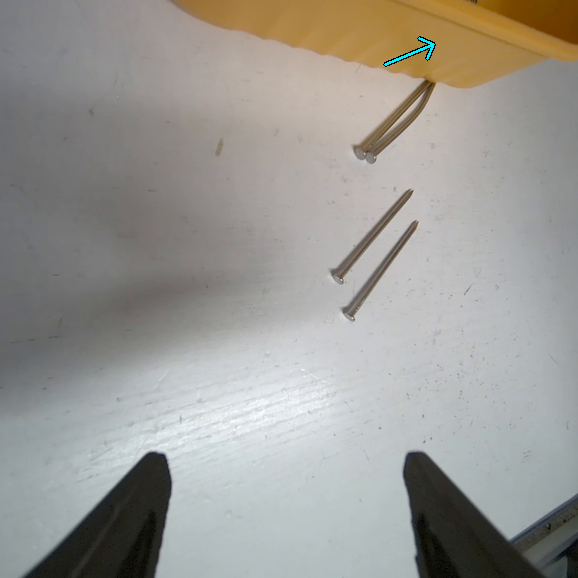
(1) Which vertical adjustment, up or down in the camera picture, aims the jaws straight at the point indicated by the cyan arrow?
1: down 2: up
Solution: 2: up
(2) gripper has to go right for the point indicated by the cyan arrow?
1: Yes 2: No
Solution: 1: Yes
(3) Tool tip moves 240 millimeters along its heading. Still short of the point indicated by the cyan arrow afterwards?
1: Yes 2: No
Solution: 2: No
